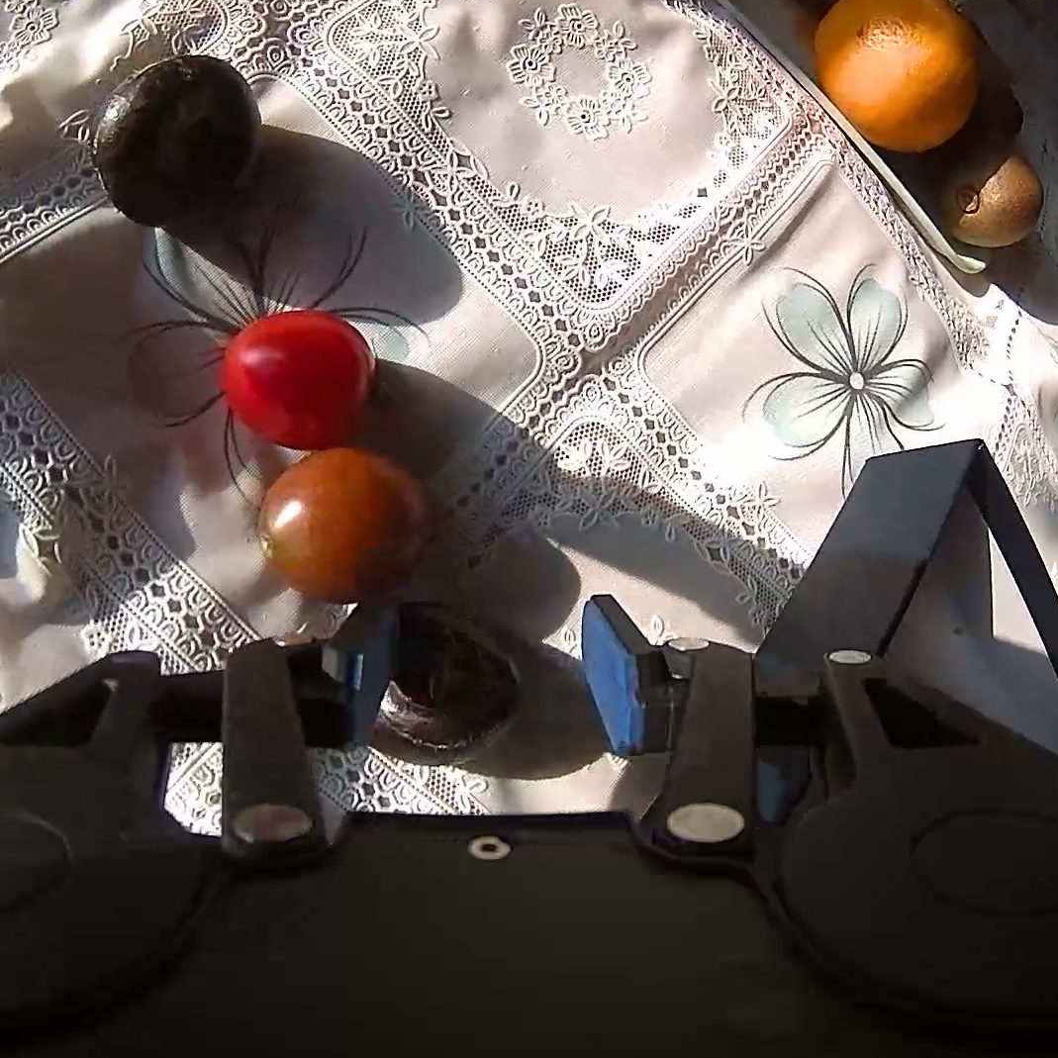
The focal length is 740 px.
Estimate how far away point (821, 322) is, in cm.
21.4
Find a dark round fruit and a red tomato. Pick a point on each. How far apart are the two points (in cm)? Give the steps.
Dark round fruit: pixel (180, 128), depth ≈ 14.6 cm
Red tomato: pixel (296, 374), depth ≈ 15.8 cm
Difference in the image plane ≈ 6.2 cm
Depth difference = 15.8 − 14.6 = 1.2 cm
Distance = √(difference in the image plane² + depth difference²) = √(6.2² + 1.2²) = 6.3 cm
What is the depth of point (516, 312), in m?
0.193
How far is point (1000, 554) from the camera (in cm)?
17.5
